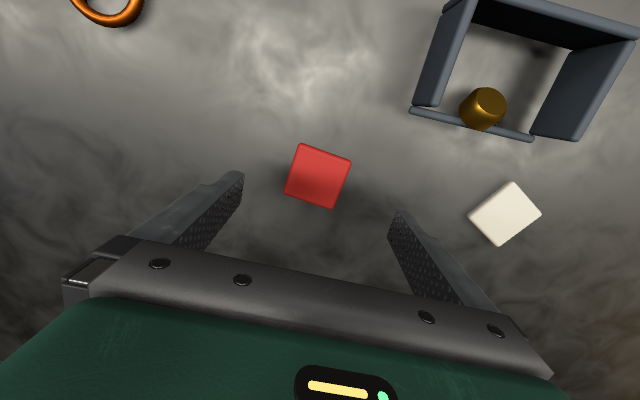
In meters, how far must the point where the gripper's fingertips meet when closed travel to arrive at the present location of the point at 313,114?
0.117

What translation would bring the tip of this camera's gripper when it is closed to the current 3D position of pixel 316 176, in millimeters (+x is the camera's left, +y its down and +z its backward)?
(3, -30, -87)

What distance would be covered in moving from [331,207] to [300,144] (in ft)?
0.252

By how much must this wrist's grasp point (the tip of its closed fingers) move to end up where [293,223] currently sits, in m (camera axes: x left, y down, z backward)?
(0.031, 0.023, -0.119)

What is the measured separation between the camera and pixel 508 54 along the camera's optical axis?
239 millimetres

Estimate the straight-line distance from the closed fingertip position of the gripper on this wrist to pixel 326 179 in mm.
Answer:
93

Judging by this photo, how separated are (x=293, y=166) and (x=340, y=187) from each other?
0.055 metres

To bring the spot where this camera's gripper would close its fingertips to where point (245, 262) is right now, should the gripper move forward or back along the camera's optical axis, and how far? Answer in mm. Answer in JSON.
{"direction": "back", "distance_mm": 113}

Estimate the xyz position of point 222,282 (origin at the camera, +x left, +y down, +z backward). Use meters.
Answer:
(0.024, 0.020, -0.063)

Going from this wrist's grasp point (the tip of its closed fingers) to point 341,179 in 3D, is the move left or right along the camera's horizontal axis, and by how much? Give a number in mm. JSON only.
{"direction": "right", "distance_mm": 24}

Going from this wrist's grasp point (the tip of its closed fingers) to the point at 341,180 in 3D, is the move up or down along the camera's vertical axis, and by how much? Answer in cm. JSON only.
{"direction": "up", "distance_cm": 2.6}

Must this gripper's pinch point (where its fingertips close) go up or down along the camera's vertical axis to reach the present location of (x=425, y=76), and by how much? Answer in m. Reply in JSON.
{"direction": "up", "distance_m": 0.111}

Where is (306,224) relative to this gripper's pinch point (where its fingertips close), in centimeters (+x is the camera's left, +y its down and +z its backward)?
(1.5, 2.4, -12.0)

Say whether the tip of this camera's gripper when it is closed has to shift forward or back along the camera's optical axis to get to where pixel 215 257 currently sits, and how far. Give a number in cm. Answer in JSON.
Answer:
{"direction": "back", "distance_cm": 11.4}

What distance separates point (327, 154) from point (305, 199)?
0.055 m

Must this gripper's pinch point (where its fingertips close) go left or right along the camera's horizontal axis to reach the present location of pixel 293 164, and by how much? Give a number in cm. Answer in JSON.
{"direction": "left", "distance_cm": 2.7}

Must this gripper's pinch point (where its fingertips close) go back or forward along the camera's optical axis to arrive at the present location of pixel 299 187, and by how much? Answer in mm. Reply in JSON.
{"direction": "forward", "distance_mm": 92}

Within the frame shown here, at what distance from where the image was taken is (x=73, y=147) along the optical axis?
273 millimetres

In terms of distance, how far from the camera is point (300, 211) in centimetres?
29.9

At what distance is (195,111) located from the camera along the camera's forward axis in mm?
259
